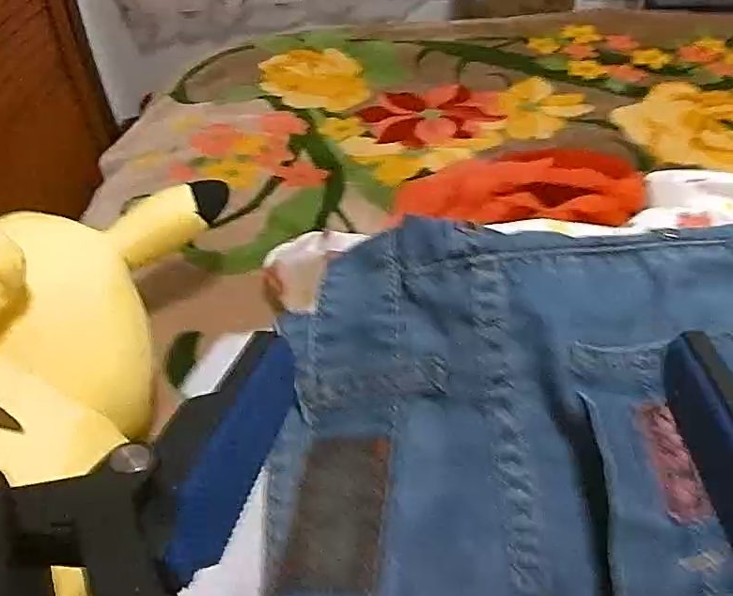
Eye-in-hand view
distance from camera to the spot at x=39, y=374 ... 0.385 m
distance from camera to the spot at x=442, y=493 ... 0.197 m
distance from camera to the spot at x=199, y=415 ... 0.091 m
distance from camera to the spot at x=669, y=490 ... 0.158 m
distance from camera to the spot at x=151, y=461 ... 0.080 m
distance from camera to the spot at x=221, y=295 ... 0.621 m
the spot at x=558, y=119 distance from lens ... 0.825 m
